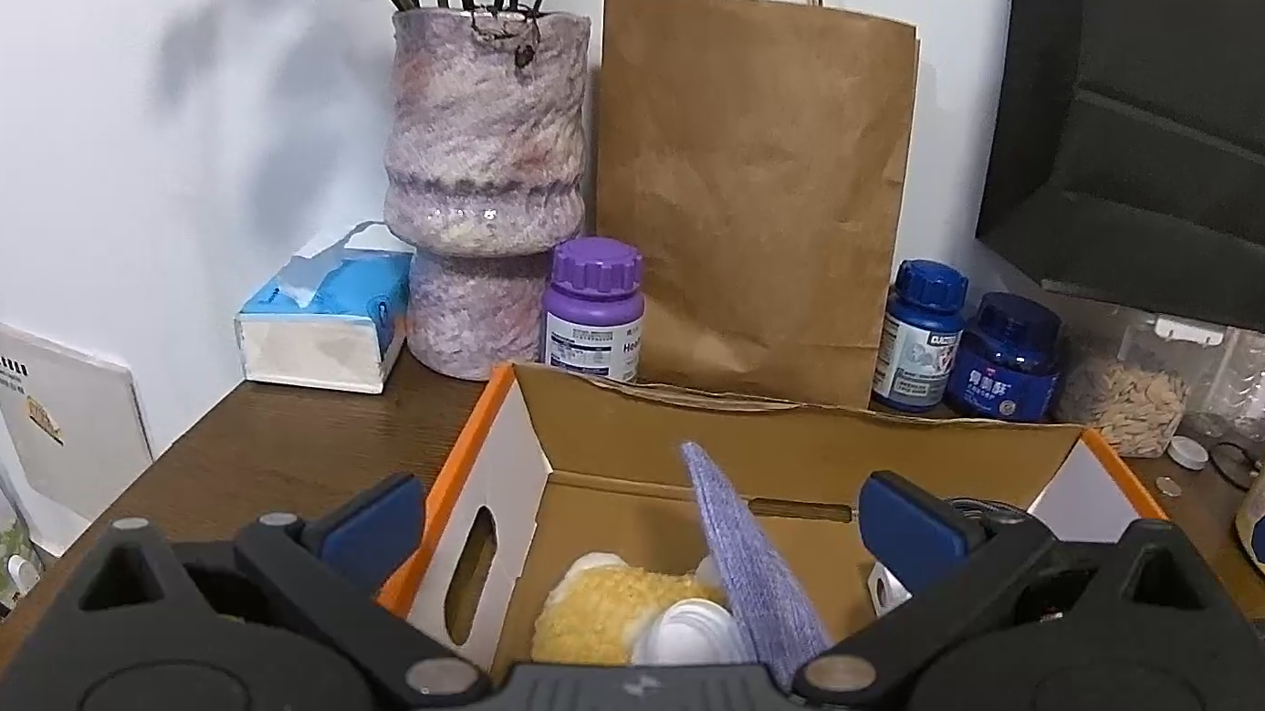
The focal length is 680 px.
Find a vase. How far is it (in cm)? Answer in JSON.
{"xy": [488, 139], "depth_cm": 36.8}
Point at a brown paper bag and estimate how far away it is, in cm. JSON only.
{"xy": [751, 127], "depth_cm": 40.1}
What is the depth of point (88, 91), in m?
0.510
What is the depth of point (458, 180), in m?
0.373
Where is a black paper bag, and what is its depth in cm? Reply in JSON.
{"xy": [1177, 24], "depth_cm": 30.1}
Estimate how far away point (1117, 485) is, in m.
0.283
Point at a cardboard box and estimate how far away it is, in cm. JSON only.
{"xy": [559, 468], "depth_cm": 35.2}
